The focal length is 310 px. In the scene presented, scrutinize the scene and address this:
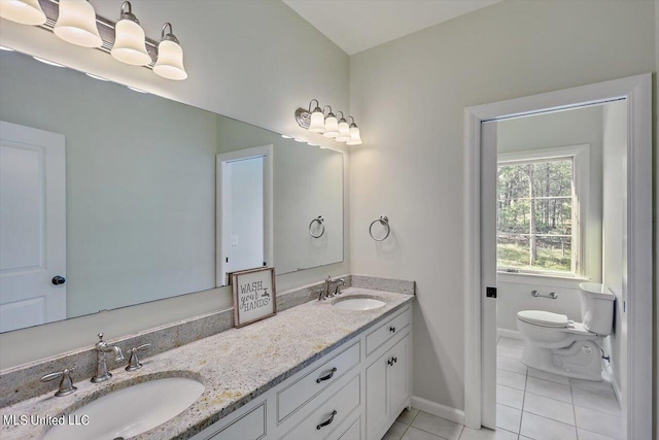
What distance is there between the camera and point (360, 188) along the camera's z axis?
2.47 m

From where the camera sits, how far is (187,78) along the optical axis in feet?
4.58

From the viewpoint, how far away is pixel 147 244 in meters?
1.27

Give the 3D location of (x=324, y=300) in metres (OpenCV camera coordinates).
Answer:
(-0.03, 0.54, 2.09)

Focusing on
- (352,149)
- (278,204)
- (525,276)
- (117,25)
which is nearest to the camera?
(117,25)

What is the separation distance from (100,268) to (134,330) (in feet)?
0.90

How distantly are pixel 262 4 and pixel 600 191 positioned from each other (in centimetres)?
325

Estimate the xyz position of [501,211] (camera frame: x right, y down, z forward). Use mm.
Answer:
(1952, -93, 3506)

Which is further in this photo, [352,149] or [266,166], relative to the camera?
[352,149]

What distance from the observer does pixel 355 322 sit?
1.63m

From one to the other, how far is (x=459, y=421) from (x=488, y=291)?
0.89 meters

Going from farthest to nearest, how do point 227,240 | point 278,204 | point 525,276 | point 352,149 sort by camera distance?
point 525,276
point 352,149
point 278,204
point 227,240

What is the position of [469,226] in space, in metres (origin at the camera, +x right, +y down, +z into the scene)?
(0.89, 0.04, 1.98)

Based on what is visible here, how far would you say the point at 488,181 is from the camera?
6.48ft

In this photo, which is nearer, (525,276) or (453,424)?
(453,424)

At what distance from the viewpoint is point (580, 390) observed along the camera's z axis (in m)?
2.42

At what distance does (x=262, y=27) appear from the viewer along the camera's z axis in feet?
5.79

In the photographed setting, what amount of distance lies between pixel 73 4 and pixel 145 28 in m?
0.30

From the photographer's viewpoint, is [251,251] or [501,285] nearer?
[251,251]

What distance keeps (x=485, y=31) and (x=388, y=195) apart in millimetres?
1196

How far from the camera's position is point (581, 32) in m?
1.67

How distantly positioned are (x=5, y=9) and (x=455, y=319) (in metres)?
2.47

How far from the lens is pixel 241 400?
949 millimetres
